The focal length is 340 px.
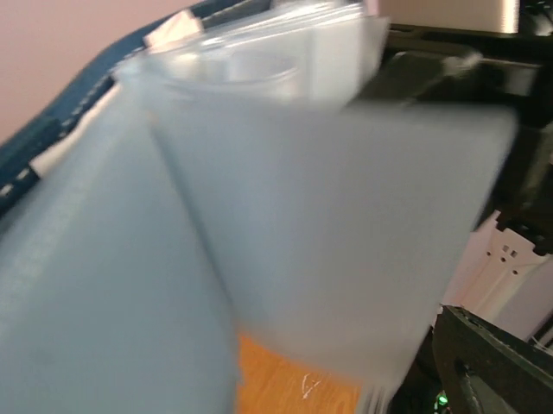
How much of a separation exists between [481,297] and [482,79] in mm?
471

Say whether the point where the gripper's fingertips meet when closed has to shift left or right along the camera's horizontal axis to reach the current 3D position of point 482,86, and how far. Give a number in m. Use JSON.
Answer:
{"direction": "right", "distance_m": 0.069}

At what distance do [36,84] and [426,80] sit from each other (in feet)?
2.224

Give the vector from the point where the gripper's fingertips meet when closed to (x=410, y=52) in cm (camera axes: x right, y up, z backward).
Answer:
(4.4, 8.3, -1.4)

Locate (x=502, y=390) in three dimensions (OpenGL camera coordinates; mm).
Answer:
(46, -38, -68)

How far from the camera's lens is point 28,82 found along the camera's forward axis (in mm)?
564

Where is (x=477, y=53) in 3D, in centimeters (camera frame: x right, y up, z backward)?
(6.6, 4.9, -10.8)

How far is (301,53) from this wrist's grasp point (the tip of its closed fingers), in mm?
75

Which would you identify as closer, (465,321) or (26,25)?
(465,321)

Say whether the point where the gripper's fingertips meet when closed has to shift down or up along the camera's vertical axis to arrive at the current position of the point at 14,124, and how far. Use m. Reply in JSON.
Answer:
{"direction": "up", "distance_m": 0.171}

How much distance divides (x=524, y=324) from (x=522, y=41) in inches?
34.08

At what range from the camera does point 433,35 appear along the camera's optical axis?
119mm

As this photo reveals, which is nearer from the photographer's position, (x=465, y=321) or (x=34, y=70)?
(x=465, y=321)

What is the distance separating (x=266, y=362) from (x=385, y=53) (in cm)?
51.9

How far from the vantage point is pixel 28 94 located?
572mm

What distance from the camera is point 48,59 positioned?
572mm

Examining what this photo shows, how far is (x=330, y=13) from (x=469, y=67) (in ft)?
0.153

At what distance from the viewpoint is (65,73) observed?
0.609 metres

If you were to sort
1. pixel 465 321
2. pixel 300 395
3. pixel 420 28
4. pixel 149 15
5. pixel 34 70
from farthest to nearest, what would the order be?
pixel 149 15, pixel 34 70, pixel 300 395, pixel 420 28, pixel 465 321

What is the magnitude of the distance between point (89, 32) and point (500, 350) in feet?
2.448

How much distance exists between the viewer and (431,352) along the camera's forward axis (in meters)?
0.509

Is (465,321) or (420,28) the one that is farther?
(420,28)

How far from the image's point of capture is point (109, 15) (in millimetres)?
627

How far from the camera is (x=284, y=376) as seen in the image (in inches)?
20.52

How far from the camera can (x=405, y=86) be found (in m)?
0.099

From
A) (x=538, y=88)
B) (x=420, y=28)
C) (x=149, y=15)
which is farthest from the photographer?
(x=149, y=15)

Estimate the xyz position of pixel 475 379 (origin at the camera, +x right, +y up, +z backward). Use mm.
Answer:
(49, -42, -81)
